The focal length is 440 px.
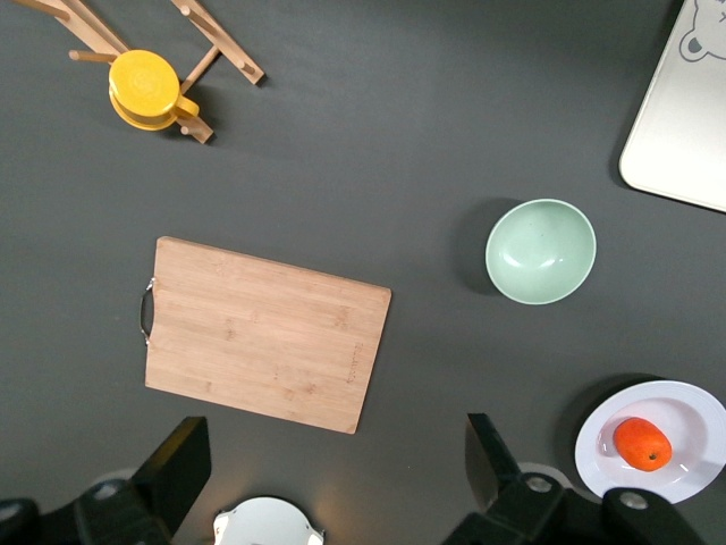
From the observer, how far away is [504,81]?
1.764 ft

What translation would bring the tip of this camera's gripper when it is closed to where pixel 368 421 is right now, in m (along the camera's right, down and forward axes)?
(0.013, 0.162, 0.518)

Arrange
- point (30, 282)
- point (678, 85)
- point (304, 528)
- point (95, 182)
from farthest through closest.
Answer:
point (304, 528), point (30, 282), point (95, 182), point (678, 85)

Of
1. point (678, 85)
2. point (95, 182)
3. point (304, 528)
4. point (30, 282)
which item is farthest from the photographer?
point (304, 528)

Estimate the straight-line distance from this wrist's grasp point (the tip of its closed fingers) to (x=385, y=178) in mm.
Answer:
457

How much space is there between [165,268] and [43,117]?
0.811 feet

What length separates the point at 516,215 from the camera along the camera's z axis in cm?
56.1

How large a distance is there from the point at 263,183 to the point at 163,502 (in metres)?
0.51

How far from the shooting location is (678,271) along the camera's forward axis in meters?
0.59

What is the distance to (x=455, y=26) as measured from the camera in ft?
1.72

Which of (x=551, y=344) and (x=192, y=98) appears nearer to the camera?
(x=192, y=98)

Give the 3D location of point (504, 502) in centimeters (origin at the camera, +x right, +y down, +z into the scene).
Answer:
(3.1, 5.1, 9.9)

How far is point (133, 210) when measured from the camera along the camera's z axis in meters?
0.60

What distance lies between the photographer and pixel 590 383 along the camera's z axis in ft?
2.13

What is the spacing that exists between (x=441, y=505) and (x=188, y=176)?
0.64m

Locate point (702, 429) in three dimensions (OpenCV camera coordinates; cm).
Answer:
(49.1, 22.2, 63.7)

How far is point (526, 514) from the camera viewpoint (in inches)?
3.64

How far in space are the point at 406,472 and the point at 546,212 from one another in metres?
0.46

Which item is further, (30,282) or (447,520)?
(447,520)

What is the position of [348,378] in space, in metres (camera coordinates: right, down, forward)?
(-0.026, 0.149, 0.647)

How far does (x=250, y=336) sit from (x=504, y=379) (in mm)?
380

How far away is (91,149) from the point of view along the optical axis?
0.58 metres

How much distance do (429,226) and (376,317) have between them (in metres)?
0.15

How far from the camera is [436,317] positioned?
629 millimetres

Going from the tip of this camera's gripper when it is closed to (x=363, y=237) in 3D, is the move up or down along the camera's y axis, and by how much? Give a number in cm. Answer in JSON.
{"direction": "up", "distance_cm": 11.6}

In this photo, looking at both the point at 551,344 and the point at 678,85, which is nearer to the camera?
the point at 678,85

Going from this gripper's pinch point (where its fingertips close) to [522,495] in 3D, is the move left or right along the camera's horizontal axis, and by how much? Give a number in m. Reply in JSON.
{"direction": "right", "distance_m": 0.046}
